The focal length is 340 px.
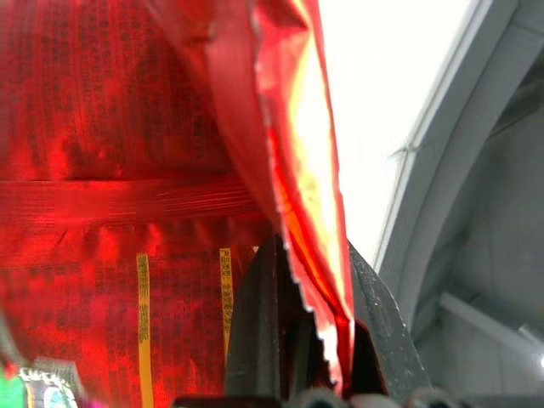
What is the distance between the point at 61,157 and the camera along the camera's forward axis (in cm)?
10.5

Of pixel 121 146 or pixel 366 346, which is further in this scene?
pixel 121 146

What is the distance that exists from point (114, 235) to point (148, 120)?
0.039 meters

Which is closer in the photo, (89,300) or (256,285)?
(256,285)

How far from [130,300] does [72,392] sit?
0.034 metres

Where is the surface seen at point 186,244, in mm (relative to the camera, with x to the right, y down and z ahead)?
(-27, 13, 108)

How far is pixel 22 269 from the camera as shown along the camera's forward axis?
0.109m

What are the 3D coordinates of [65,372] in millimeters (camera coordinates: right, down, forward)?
(-65, 53, 104)

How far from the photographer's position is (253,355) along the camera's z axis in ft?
0.198

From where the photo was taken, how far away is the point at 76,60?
98mm

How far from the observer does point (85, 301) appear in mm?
107

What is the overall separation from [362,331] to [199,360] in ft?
0.188

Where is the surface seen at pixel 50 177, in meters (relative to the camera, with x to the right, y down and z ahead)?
(-0.071, -0.009, 0.107)

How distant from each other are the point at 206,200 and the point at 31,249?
6.1 centimetres

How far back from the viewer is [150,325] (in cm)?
10.3

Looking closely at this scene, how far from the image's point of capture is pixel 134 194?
107 millimetres

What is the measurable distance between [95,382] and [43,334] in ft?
0.076

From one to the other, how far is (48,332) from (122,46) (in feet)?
0.303

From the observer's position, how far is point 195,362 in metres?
0.101

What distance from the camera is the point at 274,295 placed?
6.9 cm

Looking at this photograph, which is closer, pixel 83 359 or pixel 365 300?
pixel 365 300
